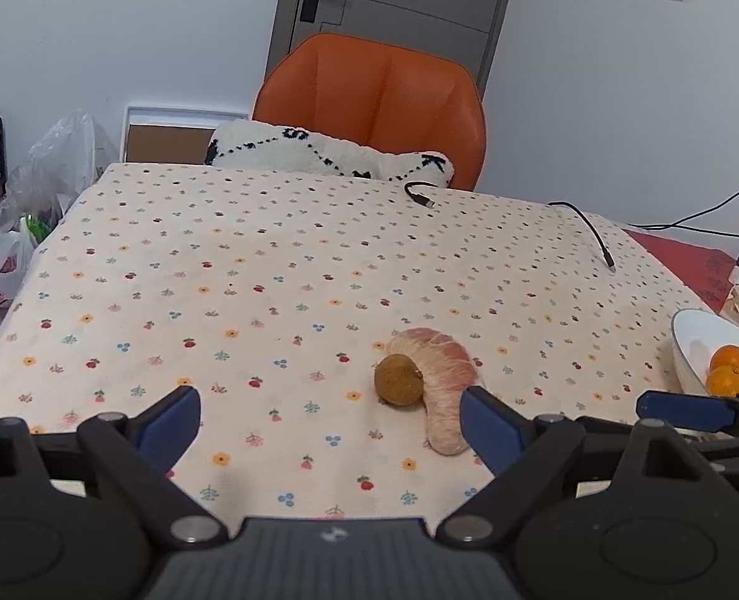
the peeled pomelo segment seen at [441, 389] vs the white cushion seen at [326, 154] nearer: the peeled pomelo segment
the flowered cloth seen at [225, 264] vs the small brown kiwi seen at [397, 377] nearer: the small brown kiwi
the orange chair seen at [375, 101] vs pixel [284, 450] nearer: pixel [284, 450]
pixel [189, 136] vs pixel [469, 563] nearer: pixel [469, 563]
